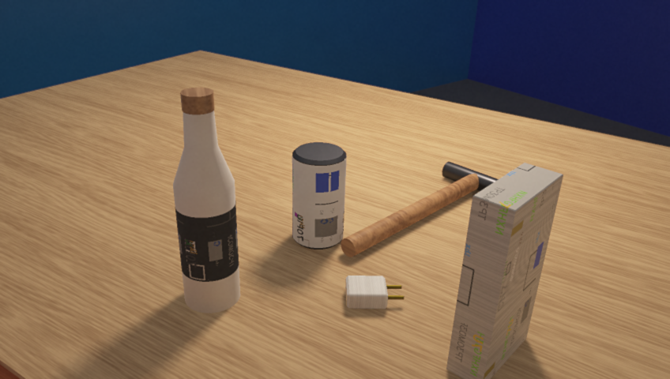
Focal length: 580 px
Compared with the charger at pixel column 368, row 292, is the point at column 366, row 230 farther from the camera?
yes

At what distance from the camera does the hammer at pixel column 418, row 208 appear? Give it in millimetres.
783 millimeters

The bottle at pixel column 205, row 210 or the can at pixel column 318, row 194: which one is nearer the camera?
the bottle

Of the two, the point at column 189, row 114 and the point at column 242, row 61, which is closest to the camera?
the point at column 189, row 114

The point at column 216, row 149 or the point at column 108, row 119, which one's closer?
the point at column 216, row 149

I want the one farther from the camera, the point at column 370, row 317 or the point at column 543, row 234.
the point at column 370, row 317

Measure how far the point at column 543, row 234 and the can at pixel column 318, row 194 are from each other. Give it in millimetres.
269 millimeters

